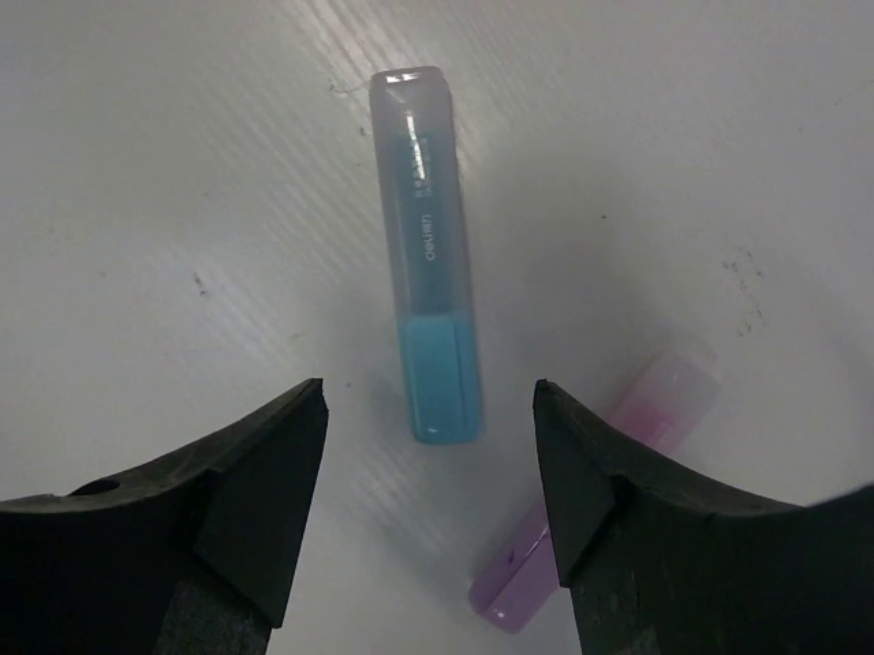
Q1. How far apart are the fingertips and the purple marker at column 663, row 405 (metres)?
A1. I estimate 0.084 metres.

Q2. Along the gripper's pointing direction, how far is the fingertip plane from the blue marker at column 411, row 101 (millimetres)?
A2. About 75 millimetres, forward only.

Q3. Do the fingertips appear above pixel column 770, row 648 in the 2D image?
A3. Yes.

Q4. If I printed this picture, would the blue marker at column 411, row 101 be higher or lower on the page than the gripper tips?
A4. In the picture, the blue marker at column 411, row 101 appears higher than the gripper tips.

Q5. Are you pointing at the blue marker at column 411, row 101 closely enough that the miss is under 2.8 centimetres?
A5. no

